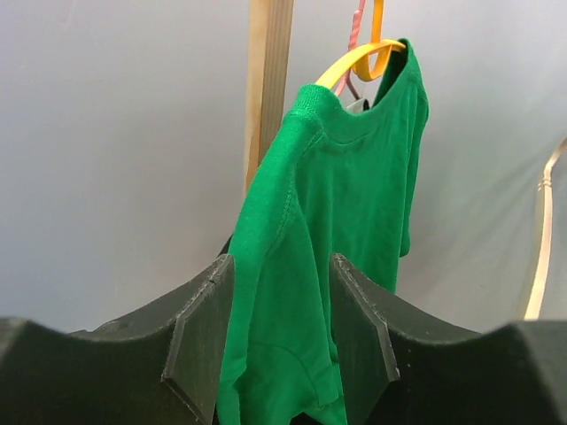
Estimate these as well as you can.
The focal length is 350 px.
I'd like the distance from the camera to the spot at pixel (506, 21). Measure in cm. 41.0 cm
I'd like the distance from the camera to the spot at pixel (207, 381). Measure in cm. 10.2 cm
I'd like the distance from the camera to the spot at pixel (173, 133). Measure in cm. 41.3 cm
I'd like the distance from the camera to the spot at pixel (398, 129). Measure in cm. 34.4 cm
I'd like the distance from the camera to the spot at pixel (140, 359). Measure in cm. 5.5 cm
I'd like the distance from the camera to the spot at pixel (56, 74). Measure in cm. 31.2 cm
